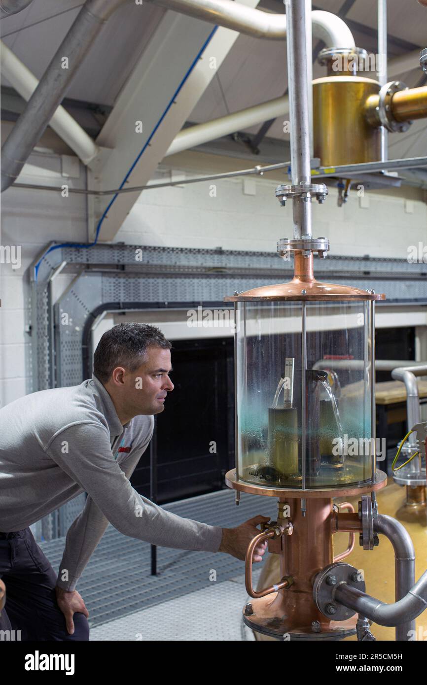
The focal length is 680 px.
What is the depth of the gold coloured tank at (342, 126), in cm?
242.4
